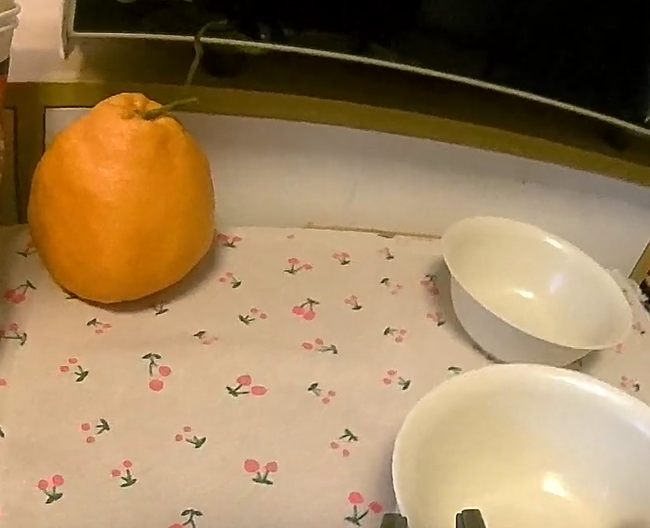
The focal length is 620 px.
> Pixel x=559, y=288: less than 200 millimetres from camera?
no
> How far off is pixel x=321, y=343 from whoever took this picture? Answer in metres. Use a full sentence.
From the viewpoint of this photo, pixel x=321, y=343 is 0.293 metres away.
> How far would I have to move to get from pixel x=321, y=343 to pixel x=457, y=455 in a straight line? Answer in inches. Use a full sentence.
The straight-line distance between pixel x=321, y=343 and pixel x=457, y=455 is 4.3 inches.
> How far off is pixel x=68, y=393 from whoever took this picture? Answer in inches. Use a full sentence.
The depth of pixel x=68, y=393 is 9.2 inches.
